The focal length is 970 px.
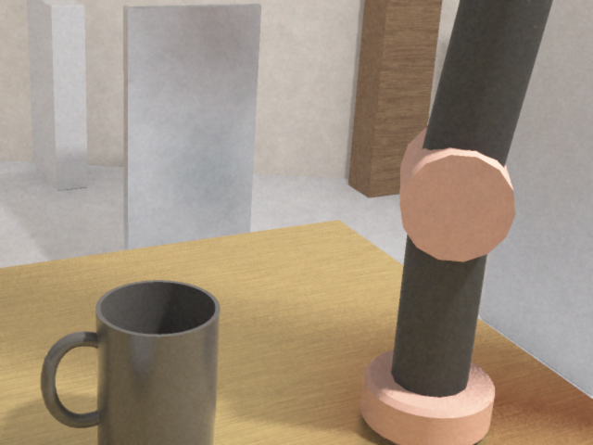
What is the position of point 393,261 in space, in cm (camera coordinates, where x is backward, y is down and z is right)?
(-98.6, 4.0, 9.9)

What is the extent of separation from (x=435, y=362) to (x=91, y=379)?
0.870ft

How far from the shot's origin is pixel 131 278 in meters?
0.911

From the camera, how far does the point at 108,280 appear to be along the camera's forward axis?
0.904 metres

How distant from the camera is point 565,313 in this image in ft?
8.262

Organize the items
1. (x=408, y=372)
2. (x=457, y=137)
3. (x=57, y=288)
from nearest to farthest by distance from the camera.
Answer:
(x=457, y=137) < (x=408, y=372) < (x=57, y=288)

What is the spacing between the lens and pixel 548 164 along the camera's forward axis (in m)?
2.507

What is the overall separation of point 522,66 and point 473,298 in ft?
0.539

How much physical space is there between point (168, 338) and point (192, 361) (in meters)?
0.025

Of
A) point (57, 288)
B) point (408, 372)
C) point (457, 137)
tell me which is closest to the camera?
point (457, 137)

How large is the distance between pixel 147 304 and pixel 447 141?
23.5cm

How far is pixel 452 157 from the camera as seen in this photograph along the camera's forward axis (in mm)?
606

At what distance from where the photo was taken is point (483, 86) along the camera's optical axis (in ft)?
1.968

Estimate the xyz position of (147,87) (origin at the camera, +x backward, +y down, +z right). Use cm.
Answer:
(-225.9, -31.5, -34.8)

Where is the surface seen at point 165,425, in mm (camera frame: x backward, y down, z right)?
(-623, 131, -85)

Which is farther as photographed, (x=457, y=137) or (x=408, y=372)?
(x=408, y=372)

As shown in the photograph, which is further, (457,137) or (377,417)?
(377,417)

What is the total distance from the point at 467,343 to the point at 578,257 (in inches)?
73.63

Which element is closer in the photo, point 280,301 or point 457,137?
point 457,137

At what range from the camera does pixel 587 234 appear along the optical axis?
2412 mm

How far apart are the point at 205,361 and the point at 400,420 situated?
0.150 meters

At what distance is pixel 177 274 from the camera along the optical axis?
3.033 feet

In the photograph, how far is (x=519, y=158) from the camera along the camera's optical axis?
260.2 centimetres
